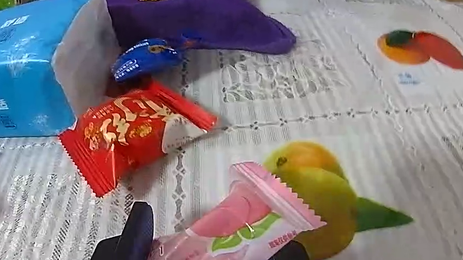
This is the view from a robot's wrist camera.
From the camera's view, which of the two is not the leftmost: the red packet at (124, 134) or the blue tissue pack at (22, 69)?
The red packet.

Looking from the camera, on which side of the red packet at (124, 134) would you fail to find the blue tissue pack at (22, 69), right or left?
Right.

